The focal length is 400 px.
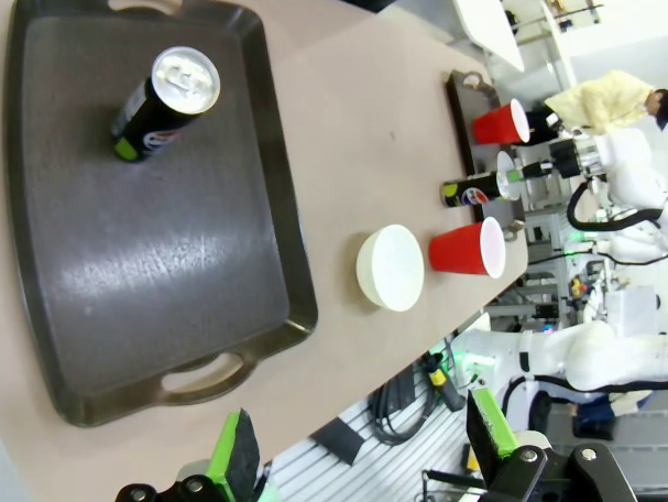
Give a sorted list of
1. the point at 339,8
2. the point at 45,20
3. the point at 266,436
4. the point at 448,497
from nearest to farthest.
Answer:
1. the point at 45,20
2. the point at 266,436
3. the point at 339,8
4. the point at 448,497

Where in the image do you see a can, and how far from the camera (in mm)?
[164, 100], 231 mm

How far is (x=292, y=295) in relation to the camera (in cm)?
45.5

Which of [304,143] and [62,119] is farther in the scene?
[304,143]

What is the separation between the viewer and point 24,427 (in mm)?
235

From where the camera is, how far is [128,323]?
0.32 metres

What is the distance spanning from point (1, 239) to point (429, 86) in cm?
79.6

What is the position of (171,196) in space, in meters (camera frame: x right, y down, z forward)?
(-0.159, -0.054, 0.365)

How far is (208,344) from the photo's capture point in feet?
1.26

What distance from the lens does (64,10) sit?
0.27 metres

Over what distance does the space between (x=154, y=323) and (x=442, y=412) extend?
88.4 cm

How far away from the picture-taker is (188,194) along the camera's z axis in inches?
14.99

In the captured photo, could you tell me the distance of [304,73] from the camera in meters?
0.53

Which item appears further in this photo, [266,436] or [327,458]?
[327,458]

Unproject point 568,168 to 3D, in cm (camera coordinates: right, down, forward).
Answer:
(51.6, -18.3, 76.4)

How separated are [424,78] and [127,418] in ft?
2.57

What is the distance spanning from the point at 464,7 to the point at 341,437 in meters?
1.35

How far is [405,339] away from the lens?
24.67 inches
